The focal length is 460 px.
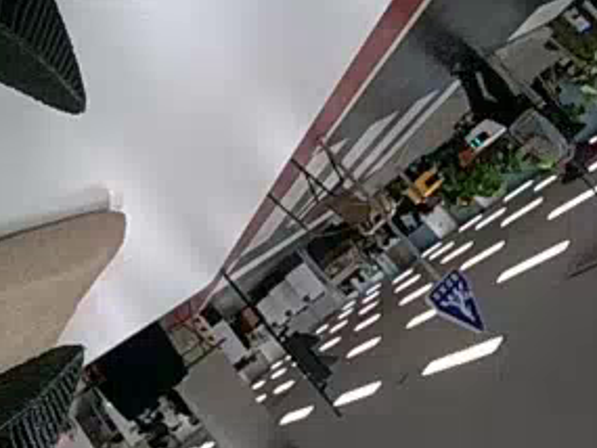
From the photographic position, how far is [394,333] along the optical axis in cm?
790.1

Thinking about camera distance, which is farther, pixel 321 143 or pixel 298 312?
pixel 298 312

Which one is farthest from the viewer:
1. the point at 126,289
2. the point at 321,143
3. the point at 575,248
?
the point at 575,248

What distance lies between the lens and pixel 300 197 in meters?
5.064

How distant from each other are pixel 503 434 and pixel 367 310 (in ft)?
19.123

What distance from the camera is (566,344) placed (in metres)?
4.165

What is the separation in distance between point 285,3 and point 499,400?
4.526 meters

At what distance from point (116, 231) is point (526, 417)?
4113 millimetres

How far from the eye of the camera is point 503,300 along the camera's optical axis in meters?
5.948

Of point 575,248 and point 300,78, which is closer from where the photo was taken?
point 300,78

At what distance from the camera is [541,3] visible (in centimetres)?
539.4

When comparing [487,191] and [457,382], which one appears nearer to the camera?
[457,382]

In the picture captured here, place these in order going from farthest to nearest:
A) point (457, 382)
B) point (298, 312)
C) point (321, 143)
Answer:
point (298, 312) > point (457, 382) > point (321, 143)

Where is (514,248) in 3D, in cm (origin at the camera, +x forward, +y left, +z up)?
(738.4, -338.6, -38.2)

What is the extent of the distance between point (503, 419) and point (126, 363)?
3485mm

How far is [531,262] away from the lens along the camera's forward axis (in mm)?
6392

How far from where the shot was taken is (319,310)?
9549 millimetres

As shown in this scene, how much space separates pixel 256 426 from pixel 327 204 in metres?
4.076

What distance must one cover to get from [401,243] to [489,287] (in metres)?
2.924

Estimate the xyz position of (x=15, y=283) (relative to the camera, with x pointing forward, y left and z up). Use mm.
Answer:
(367, 240, -51)

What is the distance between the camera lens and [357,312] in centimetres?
963.5

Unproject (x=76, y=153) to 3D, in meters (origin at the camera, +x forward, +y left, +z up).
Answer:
(0.329, 0.167, 0.053)

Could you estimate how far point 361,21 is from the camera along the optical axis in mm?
484
